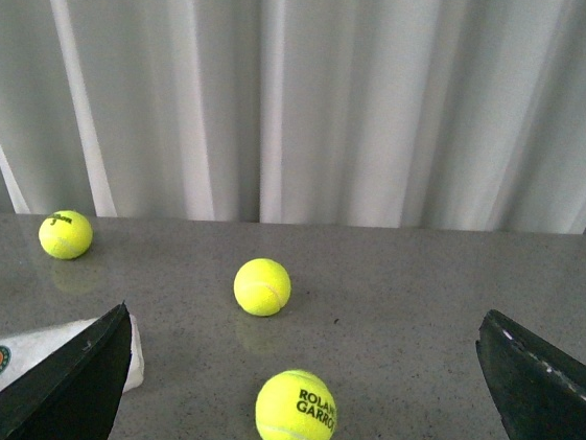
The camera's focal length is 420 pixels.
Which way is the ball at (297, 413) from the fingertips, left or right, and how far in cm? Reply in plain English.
About 1.8 cm right.
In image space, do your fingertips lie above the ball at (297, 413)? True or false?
True.
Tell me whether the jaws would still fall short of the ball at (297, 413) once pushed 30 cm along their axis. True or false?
False.
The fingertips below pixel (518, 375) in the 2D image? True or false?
False.
